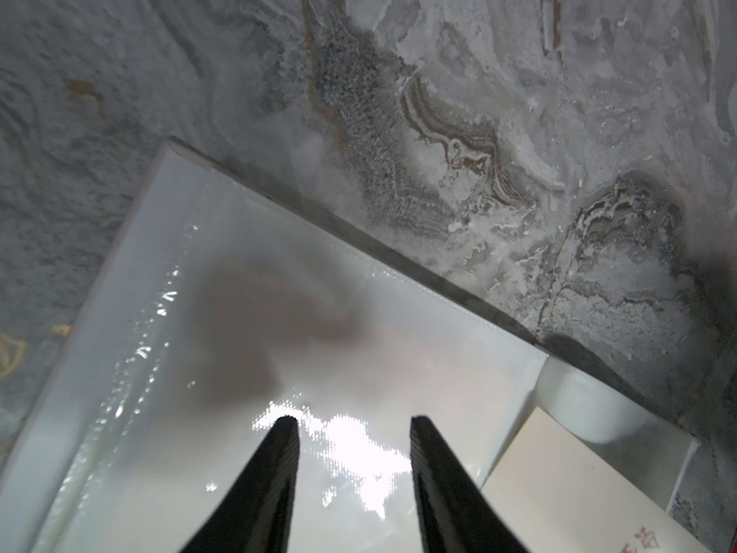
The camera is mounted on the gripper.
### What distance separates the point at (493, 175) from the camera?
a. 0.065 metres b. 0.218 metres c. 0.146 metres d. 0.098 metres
c

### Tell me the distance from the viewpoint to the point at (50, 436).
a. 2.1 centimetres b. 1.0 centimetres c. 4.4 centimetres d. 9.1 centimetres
d

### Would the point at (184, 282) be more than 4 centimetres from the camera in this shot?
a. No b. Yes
b

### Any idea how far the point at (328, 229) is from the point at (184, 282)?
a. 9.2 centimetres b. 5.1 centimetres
b

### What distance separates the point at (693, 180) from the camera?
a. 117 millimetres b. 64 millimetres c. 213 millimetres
c

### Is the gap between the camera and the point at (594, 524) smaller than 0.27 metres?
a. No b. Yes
b

